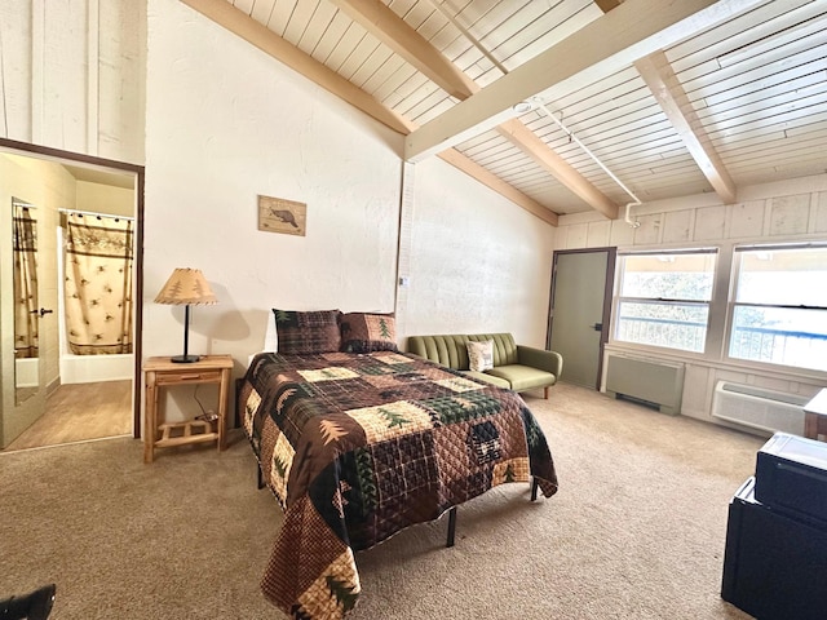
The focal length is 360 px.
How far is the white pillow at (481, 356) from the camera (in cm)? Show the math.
Edge pixels: (479, 341), (479, 372)
True size ≈ 36.4 cm
Apparent size = 372 - 341 = 31 px
Depth = focal length · true size / apparent size = 360 · 36.4 / 31 = 422.7 cm
